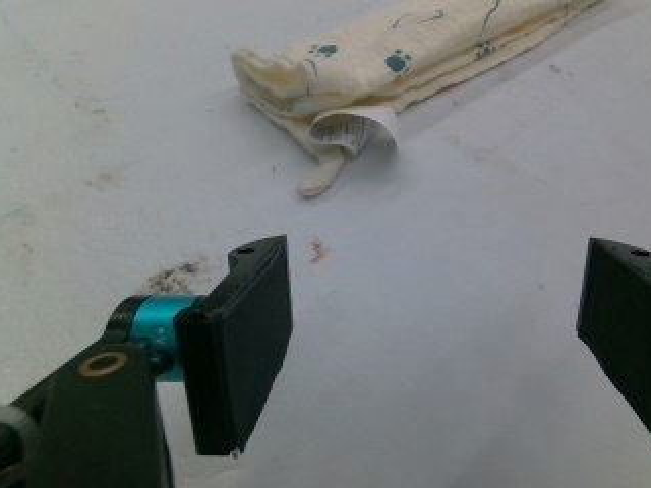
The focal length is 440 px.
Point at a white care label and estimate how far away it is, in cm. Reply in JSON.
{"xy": [342, 127], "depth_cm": 20.1}
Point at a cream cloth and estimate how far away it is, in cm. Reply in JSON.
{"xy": [424, 45], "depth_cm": 22.3}
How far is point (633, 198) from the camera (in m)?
0.196
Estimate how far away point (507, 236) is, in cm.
17.8
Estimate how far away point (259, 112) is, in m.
0.227
